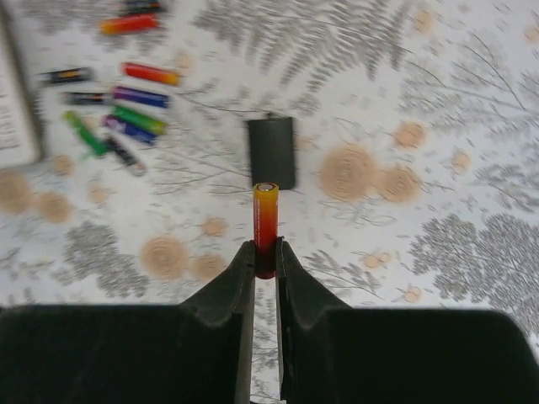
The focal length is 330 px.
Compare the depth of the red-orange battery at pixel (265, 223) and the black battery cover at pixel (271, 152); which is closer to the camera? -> Looks like the red-orange battery.
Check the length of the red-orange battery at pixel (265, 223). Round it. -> It's 0.04 metres long.
